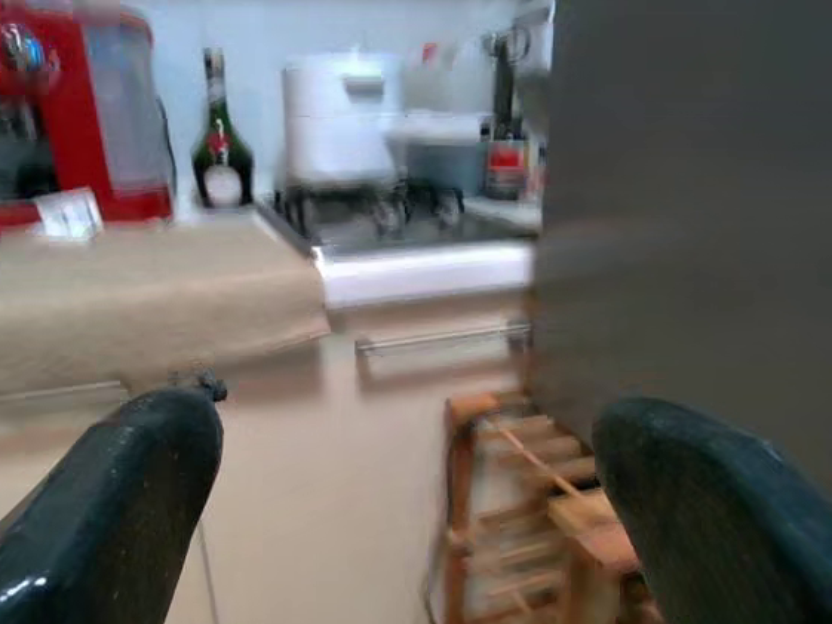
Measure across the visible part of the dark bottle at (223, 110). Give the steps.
Real span ≈ 22.1 cm
Edges: (223, 58), (223, 206)
Span in pixels = 206 − 58 = 148 px
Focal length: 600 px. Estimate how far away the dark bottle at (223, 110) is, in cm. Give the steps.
Depth = focal length × real span / span in pixels = 600 × 22.1 / 148 = 89.6 cm
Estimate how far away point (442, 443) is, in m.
0.711
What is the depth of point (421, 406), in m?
0.685
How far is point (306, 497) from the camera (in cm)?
68.1
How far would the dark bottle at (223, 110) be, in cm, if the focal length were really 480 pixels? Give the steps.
Depth = focal length × real span / span in pixels = 480 × 22.1 / 148 = 71.7 cm
